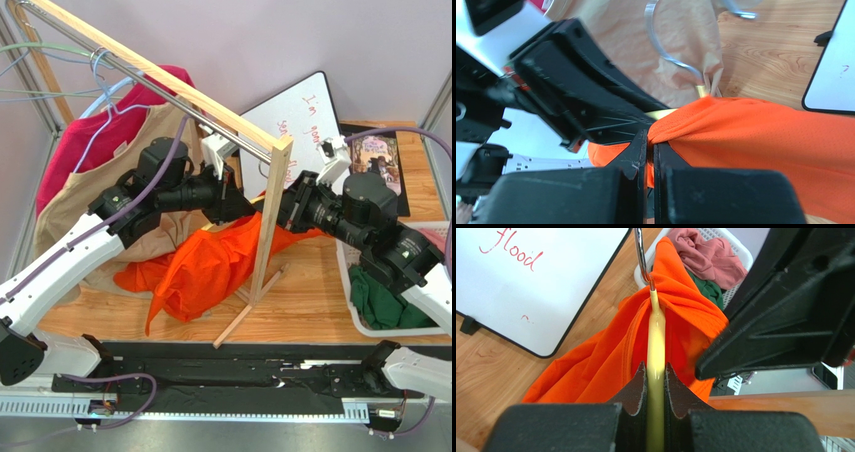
Prompt: Range to the hook at pixel x=662, y=54? Answer in metres. Digits only.
Response: 0.392

Prompt: Is the closest approach of the TCP's axis to the hook at pixel x=662, y=54 within 0.048 m? True or false?
Response: false

Prompt: How far is the fingertip position from the shirt at pixel x=755, y=135? Answer in metres. Digits only.
Response: 0.069

